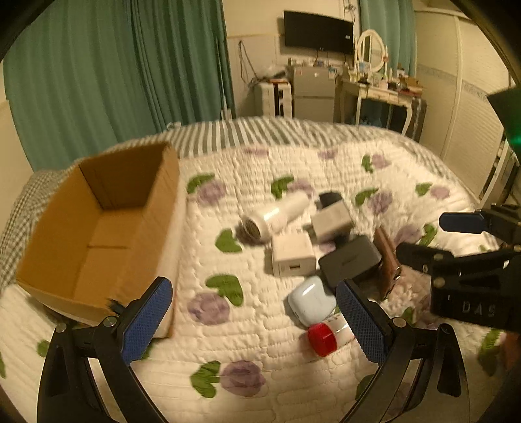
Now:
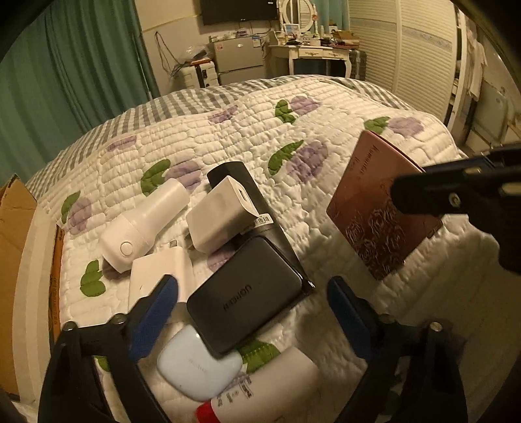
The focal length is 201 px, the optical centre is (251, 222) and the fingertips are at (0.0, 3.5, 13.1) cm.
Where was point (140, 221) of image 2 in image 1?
[282, 211]
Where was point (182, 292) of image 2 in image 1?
[313, 258]
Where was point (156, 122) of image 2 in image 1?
[275, 141]
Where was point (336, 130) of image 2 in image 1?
[398, 186]
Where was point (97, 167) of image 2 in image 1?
[233, 162]
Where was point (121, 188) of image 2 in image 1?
[255, 184]
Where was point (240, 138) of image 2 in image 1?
[338, 175]
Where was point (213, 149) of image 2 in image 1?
[321, 177]
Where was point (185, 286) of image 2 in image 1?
[314, 254]
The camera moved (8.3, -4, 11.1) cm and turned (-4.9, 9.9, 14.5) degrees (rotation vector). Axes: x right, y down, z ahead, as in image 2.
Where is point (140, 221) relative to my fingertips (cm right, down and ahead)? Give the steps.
In image 1: (282, 211)
Lens distortion: too large to triangulate
Depth by eye ≈ 15.2 cm
Right of the camera ≈ -9.5 cm
Down from the camera ≈ -0.1 cm
From the fingertips = (right, down, depth) - fingertips = (-9.5, -0.1, 15.2) - (0.0, 3.5, 13.1) = (-9.5, -3.6, 2.1) cm
Would closing now pinch that exact spot? no
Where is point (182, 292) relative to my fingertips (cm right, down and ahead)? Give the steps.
In image 1: (313, 258)
Lens distortion: too large to triangulate
Depth by eye ≈ 12.0 cm
Right of the camera ≈ -4.5 cm
Down from the camera ≈ 4.5 cm
From the fingertips = (right, down, depth) - fingertips = (-4.5, 4.5, 12.0) - (0.0, 3.5, 13.1) = (-4.5, 1.0, -1.1) cm
Would closing now pinch that exact spot? maybe
